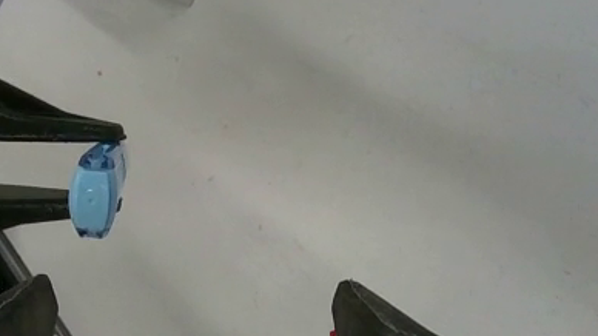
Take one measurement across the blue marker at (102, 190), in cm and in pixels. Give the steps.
True size: about 1.5 cm
Edge pixels: (70, 185), (121, 193)
Size in the image = sqrt((121 - 70)^2 + (193 - 185)^2) = 52 px
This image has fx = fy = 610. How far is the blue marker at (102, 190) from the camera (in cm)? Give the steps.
Depth = focal length * true size / size in the image = 610 * 1.5 / 52 = 17.6 cm
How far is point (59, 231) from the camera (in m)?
0.610
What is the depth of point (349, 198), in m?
0.417
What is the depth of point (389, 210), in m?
0.397
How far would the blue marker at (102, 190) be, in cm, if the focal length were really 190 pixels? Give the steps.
Depth = focal length * true size / size in the image = 190 * 1.5 / 52 = 5.5 cm
